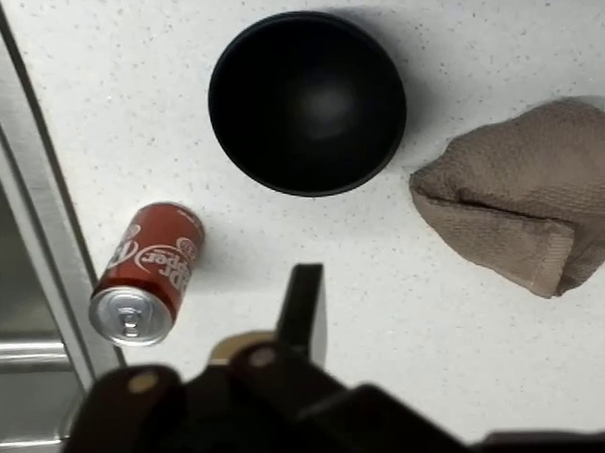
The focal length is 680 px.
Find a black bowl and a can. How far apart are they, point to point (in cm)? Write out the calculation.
Black bowl: at (306, 86), depth ≈ 46.1 cm
Can: at (137, 295), depth ≈ 46.2 cm
Difference in the image plane ≈ 18.2 cm
Depth difference = 46.2 - 46.1 = 0.1 cm
Total distance = sqrt(difference in the image plane^2 + depth difference^2) = sqrt(18.2^2 + 0.1^2) = 18.2 cm
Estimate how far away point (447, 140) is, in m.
0.49
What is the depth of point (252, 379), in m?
0.11
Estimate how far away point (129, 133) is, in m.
0.49
